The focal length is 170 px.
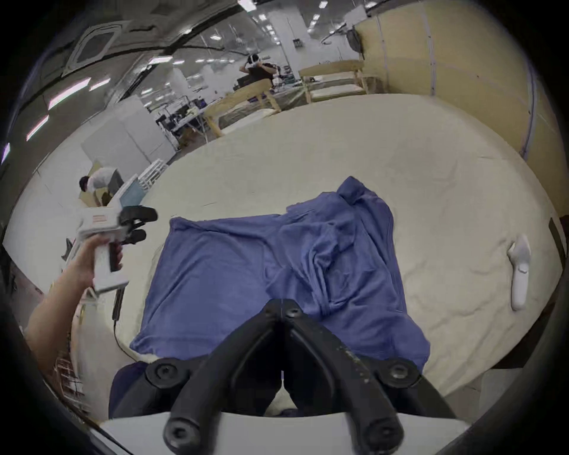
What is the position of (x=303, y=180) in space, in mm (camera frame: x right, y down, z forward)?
(45, -110, 378)

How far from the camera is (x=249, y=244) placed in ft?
1.019

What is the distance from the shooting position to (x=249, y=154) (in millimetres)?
574

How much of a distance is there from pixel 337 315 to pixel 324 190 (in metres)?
0.241

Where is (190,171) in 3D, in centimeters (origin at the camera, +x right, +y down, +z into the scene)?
(-47.0, -27.9, 72.6)

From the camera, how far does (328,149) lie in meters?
0.427

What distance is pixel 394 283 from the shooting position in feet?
0.604

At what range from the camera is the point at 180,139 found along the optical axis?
404.7 cm

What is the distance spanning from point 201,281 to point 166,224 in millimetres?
336

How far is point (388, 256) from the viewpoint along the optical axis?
0.685 feet

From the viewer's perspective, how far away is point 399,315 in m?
0.152

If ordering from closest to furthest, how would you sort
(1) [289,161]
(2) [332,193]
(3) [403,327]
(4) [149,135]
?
(3) [403,327], (2) [332,193], (1) [289,161], (4) [149,135]

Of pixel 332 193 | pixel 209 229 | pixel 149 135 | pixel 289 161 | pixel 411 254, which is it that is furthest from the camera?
pixel 149 135

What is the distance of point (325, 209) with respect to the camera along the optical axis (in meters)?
0.281

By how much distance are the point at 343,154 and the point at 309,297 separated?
1.168 ft

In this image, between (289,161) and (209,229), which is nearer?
(209,229)

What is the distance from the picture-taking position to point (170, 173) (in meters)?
0.912

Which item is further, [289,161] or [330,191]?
[289,161]

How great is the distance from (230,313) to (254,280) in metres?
0.069

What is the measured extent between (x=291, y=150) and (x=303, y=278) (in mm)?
415

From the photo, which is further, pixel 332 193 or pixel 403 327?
pixel 332 193

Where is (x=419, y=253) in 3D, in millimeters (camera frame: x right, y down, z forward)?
(201, 38, 197)

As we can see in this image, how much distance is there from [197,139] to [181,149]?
1.976 ft
